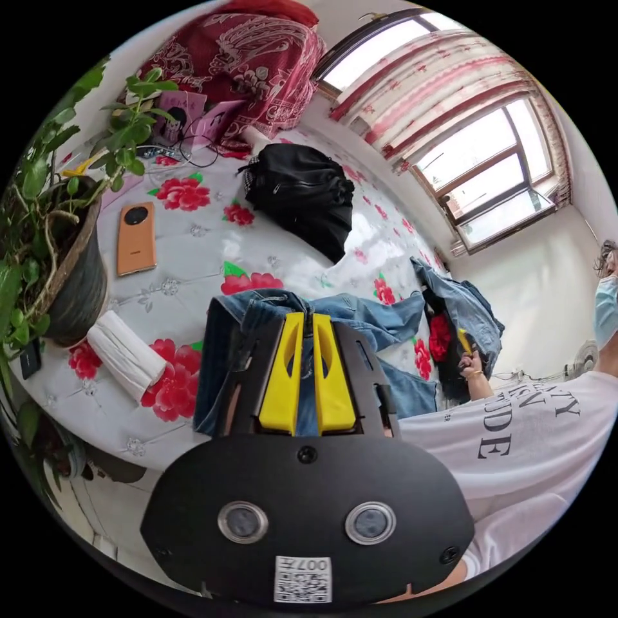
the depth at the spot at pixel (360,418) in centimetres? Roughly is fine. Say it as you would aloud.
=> Six centimetres.
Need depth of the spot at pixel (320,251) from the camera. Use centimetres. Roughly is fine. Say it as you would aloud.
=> Fifty-five centimetres.
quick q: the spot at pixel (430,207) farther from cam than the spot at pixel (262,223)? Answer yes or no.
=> Yes.
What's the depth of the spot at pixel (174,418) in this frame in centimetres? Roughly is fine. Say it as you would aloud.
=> Twenty-one centimetres.
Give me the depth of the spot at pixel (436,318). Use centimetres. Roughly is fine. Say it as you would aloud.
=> Ninety-four centimetres.
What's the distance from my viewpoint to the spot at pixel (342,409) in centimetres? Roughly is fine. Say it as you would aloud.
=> Seven centimetres.
